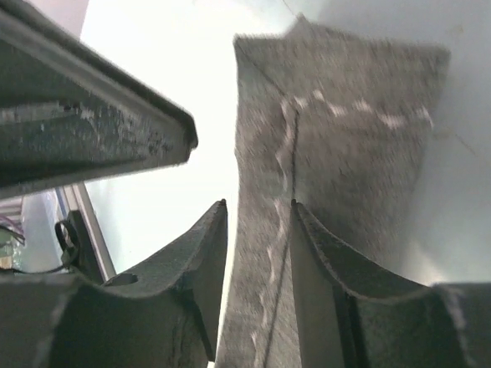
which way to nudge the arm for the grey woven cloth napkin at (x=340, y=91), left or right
right
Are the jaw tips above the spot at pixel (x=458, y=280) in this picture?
yes
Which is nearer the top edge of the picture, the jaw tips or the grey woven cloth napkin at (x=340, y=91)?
the grey woven cloth napkin at (x=340, y=91)
